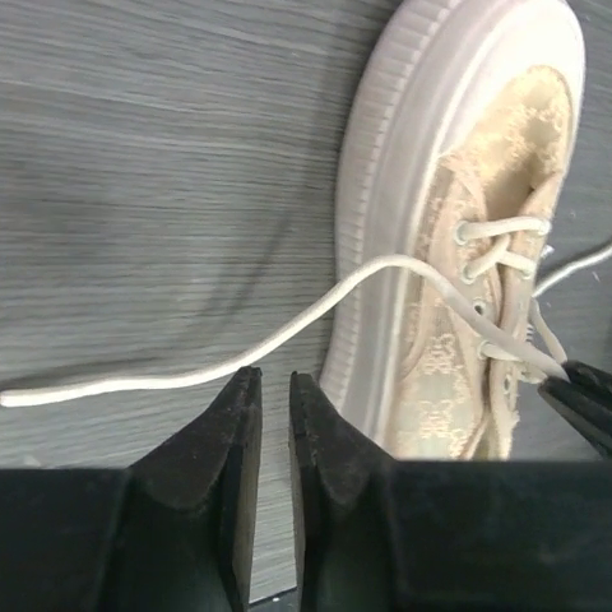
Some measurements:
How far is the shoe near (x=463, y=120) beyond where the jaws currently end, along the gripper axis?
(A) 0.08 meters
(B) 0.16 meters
(A)
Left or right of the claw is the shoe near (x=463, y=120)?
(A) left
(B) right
(B)
